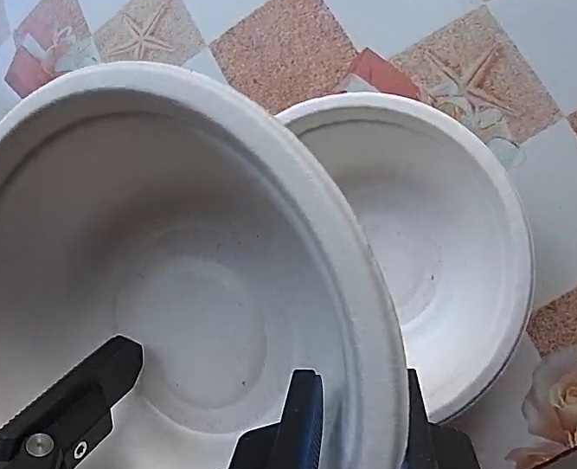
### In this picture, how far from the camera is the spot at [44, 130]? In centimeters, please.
11.4 cm

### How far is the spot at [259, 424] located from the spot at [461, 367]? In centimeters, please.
8.4 cm

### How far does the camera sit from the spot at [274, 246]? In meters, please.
0.127 m

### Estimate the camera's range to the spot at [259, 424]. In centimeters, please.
13.6 cm

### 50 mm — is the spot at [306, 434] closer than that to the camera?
no

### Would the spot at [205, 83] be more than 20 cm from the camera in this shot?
no

